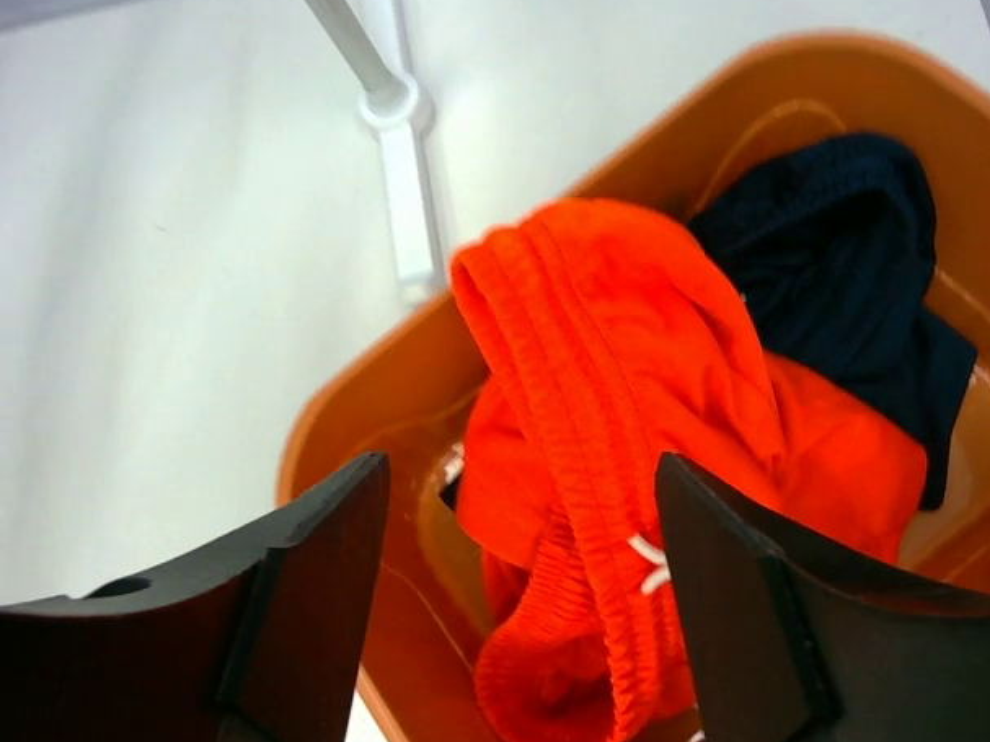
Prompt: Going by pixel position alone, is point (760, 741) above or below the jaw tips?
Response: below

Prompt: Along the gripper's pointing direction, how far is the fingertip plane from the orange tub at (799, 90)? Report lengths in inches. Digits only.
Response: 9.9

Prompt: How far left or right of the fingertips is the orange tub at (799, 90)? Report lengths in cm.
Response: right by 14.6

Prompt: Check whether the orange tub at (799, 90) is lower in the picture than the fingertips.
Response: no

